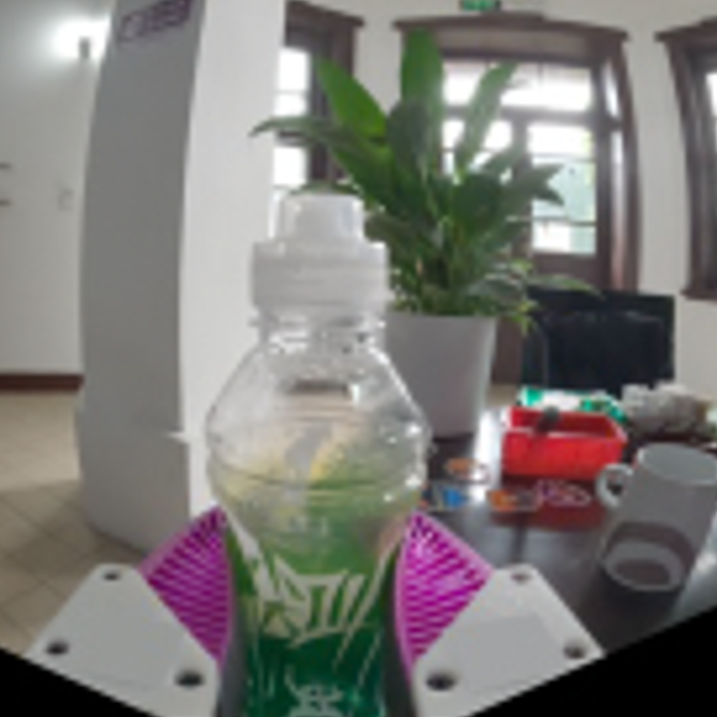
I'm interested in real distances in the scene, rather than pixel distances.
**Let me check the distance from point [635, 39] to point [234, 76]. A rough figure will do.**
330 centimeters

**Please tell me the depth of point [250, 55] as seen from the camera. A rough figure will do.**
117 centimeters

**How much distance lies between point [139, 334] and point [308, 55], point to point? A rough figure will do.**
324 centimeters

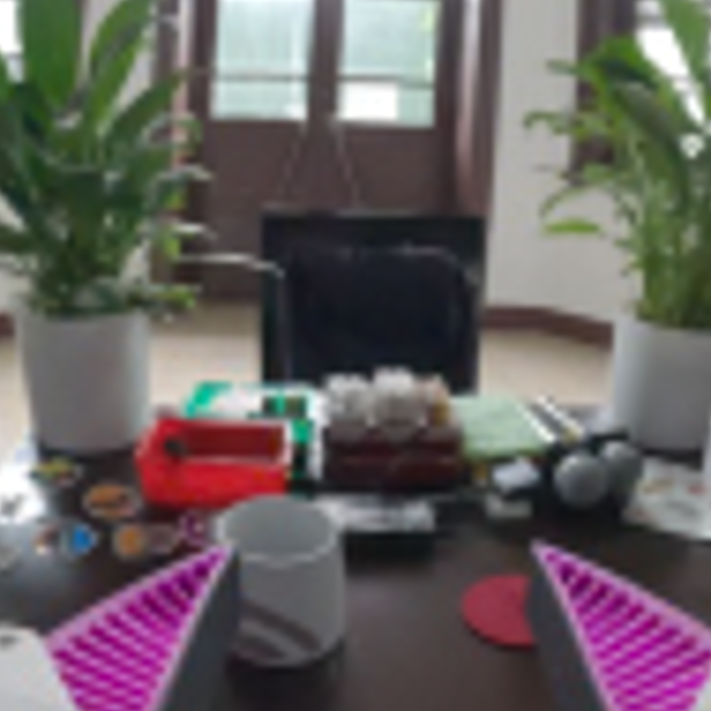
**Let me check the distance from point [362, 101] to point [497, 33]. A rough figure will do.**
87 centimeters

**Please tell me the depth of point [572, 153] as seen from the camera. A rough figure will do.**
323 centimeters

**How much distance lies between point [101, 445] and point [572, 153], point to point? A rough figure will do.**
315 centimeters

